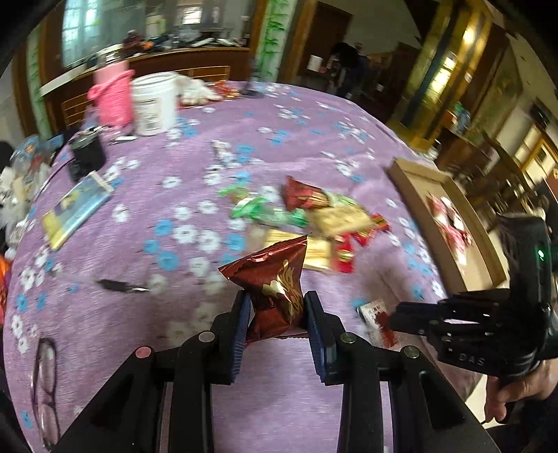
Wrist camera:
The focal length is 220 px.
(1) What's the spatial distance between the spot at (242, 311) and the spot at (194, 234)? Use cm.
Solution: 14.1 centimetres
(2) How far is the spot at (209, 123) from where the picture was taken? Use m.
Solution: 0.350 metres
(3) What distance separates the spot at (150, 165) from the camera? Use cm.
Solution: 25.7 centimetres
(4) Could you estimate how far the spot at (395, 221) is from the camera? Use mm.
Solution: 298 millimetres
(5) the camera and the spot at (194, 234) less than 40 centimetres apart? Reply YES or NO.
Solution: YES
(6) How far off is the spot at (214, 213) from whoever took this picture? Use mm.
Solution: 236 millimetres
